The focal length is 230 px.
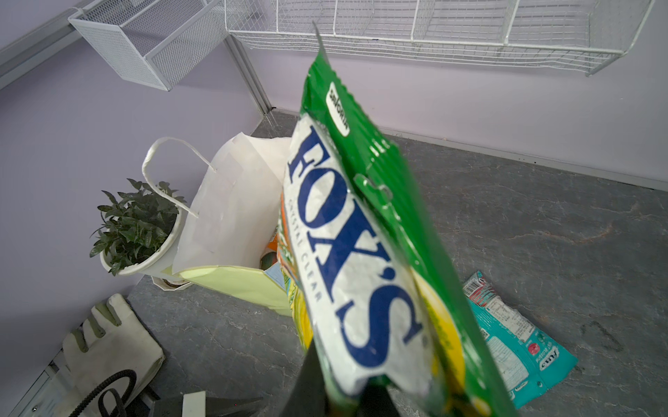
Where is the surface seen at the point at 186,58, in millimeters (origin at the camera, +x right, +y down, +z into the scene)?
(-281, -247, 435)

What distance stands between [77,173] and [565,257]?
3.098 ft

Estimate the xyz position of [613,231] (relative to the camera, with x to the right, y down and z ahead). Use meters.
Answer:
(0.500, 0.053, 0.424)

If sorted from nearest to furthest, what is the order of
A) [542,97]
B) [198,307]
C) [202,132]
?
1. [542,97]
2. [198,307]
3. [202,132]

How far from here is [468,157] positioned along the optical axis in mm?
558

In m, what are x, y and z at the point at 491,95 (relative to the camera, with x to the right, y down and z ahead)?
(0.319, -0.205, 0.487)

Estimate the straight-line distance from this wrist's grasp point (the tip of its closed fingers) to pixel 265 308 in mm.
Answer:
441

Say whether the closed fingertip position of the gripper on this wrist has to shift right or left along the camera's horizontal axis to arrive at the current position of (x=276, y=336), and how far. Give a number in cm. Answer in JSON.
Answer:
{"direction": "left", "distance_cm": 11.7}

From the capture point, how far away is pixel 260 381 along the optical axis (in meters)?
0.417

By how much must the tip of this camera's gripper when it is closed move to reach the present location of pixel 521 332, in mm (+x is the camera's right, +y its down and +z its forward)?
(266, 129, 243)

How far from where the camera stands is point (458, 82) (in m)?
0.497

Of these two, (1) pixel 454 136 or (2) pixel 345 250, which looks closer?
(2) pixel 345 250

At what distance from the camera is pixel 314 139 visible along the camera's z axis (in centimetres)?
8.3

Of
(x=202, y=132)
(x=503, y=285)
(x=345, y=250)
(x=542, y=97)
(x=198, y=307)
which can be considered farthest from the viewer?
(x=202, y=132)

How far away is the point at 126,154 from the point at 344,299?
0.689 m

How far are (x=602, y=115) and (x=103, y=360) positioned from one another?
42.03 inches

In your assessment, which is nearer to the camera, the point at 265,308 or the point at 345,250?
the point at 345,250

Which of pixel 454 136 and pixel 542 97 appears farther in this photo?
pixel 454 136

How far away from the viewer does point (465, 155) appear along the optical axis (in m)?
0.563

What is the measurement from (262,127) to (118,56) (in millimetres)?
386

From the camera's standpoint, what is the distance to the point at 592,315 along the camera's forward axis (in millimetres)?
372

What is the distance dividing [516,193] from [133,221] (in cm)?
74.9

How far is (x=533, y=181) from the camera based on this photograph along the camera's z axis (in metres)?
0.499

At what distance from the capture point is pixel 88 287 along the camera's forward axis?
536 mm

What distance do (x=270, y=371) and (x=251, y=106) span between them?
71.7 centimetres

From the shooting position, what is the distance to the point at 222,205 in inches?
13.37

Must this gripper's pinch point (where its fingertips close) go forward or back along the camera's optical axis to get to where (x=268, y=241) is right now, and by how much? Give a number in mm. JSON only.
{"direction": "forward", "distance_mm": 361}
